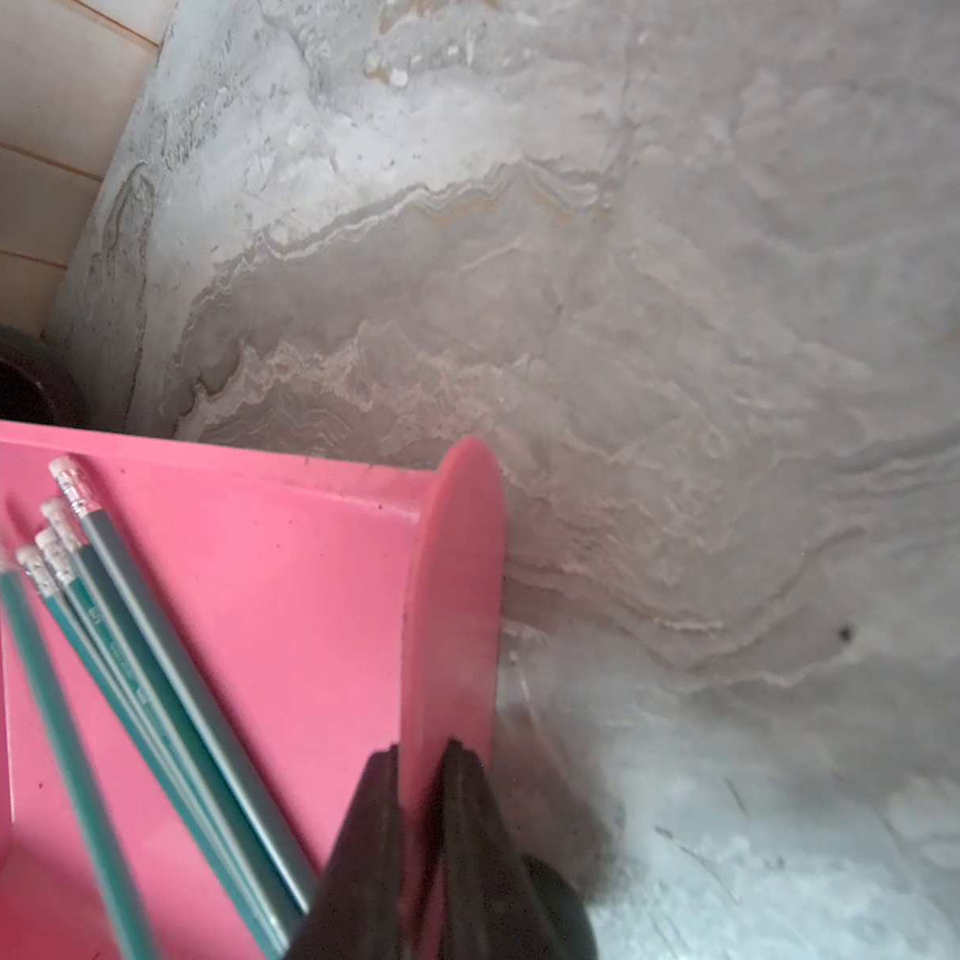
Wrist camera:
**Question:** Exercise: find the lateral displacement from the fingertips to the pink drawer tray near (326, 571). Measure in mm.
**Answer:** 26 mm to the left

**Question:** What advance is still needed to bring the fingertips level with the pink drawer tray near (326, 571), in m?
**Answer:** approximately 0.046 m

